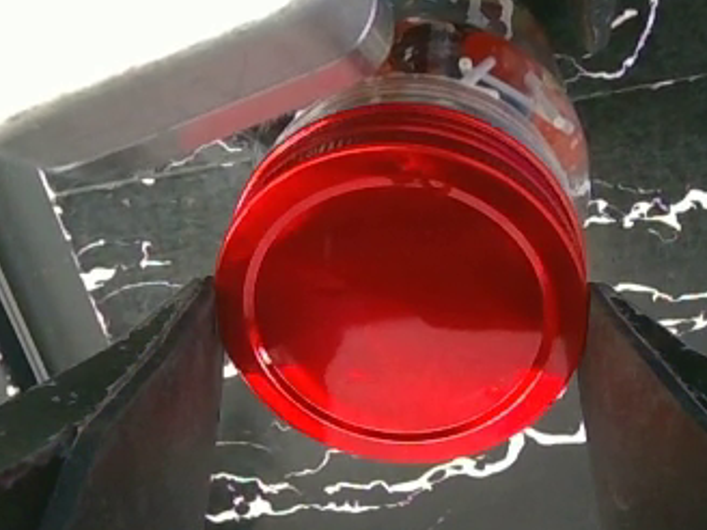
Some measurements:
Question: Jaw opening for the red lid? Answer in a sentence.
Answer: Edge to edge, the red lid spans 2.4 inches.

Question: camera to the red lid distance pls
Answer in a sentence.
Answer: The camera depth at the red lid is 5.4 inches.

